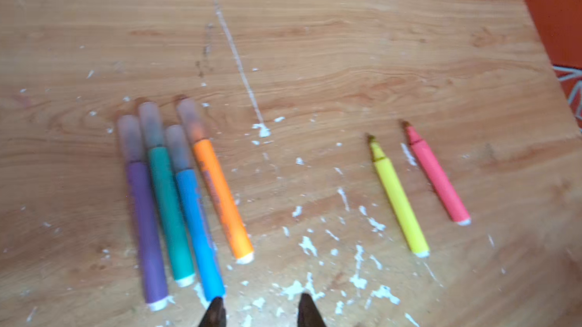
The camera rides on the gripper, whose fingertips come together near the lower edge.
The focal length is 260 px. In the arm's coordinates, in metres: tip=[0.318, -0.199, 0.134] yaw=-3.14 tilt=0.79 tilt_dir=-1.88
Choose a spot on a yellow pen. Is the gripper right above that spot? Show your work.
Yellow pen: at (382, 163)
Spot straight below the gripper: (209, 274)
Offset right in the image ~ 0.174 m
Offset up in the image ~ 0.093 m
Image right, in the arm's axes = (cos(yaw), sin(yaw)) = (cos(-3.14), sin(-3.14)) = (-1.000, -0.002)
Image up, in the arm's axes = (-sin(yaw), cos(yaw)) = (0.002, -1.000)
Move = offset right * image right + offset up * image up = 0.174 * (-1.000, -0.002) + 0.093 * (0.002, -1.000) = (-0.174, -0.093) m
Target = tip + move = (0.318, -0.199) + (-0.174, -0.093) = (0.144, -0.292) m
Distance to move = sqrt((-0.174)**2 + (-0.093)**2) = 0.197 m
Lined up (within 0.02 m)? 0.197 >= 0.02, so no
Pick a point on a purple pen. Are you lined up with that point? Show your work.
Purple pen: at (129, 131)
Spot straight below the gripper: (209, 274)
Offset right in the image ~ -0.065 m
Offset up in the image ~ 0.098 m
Image right, in the arm's axes = (cos(yaw), sin(yaw)) = (cos(-3.14), sin(-3.14)) = (-1.000, -0.002)
Image up, in the arm's axes = (-sin(yaw), cos(yaw)) = (0.002, -1.000)
Move = offset right * image right + offset up * image up = -0.065 * (-1.000, -0.002) + 0.098 * (0.002, -1.000) = (0.065, -0.098) m
Target = tip + move = (0.318, -0.199) + (0.065, -0.098) = (0.383, -0.297) m
Distance to move = sqrt(0.065**2 + (-0.098)**2) = 0.118 m
Lined up (within 0.02 m)? 0.118 >= 0.02, so no
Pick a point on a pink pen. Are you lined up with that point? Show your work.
Pink pen: at (434, 171)
Spot straight below the gripper: (209, 274)
Offset right in the image ~ 0.244 m
Offset up in the image ~ 0.090 m
Image right, in the arm's axes = (cos(yaw), sin(yaw)) = (cos(-3.14), sin(-3.14)) = (-1.000, -0.002)
Image up, in the arm's axes = (-sin(yaw), cos(yaw)) = (0.002, -1.000)
Move = offset right * image right + offset up * image up = 0.244 * (-1.000, -0.002) + 0.090 * (0.002, -1.000) = (-0.244, -0.090) m
Target = tip + move = (0.318, -0.199) + (-0.244, -0.090) = (0.074, -0.289) m
Distance to move = sqrt((-0.244)**2 + (-0.090)**2) = 0.260 m
Lined up (within 0.02 m)? 0.260 >= 0.02, so no
